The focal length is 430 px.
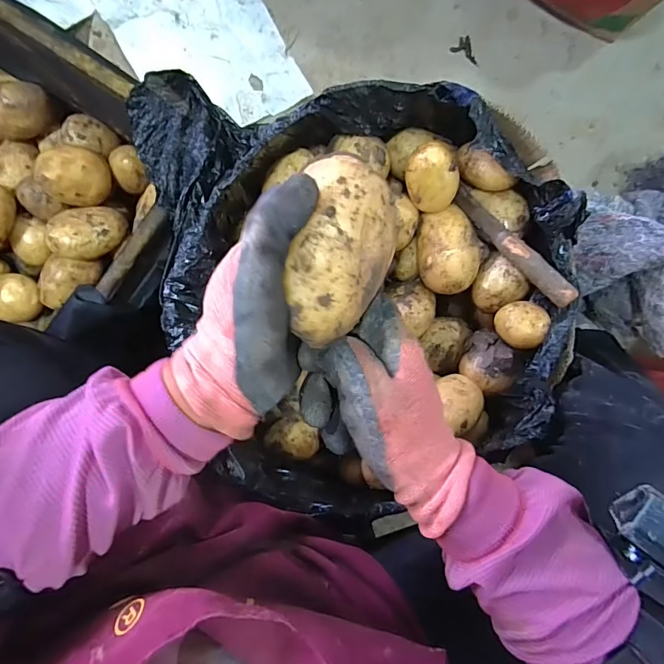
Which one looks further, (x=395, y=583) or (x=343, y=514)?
(x=343, y=514)

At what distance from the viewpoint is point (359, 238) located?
23.8cm

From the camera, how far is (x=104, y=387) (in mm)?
231

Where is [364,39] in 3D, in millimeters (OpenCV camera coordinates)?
(55, -497, 732)

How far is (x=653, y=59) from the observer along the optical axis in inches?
31.41

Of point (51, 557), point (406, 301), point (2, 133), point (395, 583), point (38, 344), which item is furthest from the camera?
point (2, 133)

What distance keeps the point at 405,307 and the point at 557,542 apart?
0.985 ft

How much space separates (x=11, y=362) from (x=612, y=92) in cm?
98.3

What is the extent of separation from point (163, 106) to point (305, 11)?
423mm

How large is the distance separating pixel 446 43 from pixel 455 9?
68mm

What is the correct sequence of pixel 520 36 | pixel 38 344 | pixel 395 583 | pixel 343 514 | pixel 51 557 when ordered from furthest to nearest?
1. pixel 520 36
2. pixel 343 514
3. pixel 395 583
4. pixel 38 344
5. pixel 51 557

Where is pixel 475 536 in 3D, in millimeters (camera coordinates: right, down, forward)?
(82, 116, 244)

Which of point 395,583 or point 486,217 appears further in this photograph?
point 486,217

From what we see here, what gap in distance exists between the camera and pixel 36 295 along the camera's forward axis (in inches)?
23.39

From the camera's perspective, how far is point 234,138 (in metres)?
0.507

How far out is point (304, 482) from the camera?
49.2 cm

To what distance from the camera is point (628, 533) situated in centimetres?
24.4

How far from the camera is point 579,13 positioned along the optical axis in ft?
2.467

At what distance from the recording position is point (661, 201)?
722mm

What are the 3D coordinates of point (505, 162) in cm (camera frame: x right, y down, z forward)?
(18.3, -17.8, 45.5)

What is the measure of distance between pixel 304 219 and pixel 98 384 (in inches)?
5.59

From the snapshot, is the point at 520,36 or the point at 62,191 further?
the point at 520,36

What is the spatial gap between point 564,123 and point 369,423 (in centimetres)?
78.8
